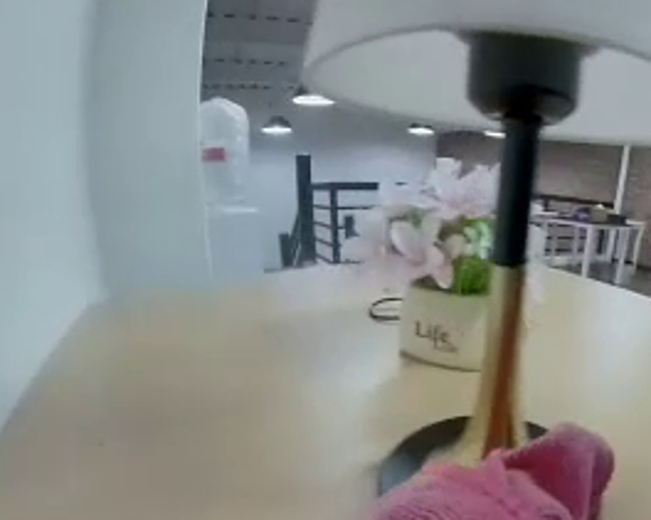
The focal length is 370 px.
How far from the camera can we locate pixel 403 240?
0.31 meters

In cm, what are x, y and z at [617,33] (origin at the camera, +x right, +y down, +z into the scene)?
(5.9, -5.9, 6.7)

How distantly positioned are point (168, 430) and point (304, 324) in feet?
0.82

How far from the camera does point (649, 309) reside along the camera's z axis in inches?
19.57

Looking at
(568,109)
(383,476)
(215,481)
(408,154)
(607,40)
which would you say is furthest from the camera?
(408,154)

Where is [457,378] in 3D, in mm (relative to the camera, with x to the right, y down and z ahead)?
(121, 111, 330)

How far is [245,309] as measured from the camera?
0.63 m

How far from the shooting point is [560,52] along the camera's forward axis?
0.374 ft

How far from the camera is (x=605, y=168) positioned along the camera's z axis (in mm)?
4757

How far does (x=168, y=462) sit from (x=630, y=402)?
392 mm

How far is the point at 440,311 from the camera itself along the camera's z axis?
0.35 metres

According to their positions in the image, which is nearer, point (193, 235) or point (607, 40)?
point (607, 40)

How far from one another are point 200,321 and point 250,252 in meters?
1.33

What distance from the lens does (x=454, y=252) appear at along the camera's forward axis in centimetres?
30.5

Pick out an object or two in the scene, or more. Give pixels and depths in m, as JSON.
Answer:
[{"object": "brass stem", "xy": [501, 351], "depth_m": 0.147}]

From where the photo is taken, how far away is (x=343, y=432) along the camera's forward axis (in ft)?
0.89

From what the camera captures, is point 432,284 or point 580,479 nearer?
point 580,479

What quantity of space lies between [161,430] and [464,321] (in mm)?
288
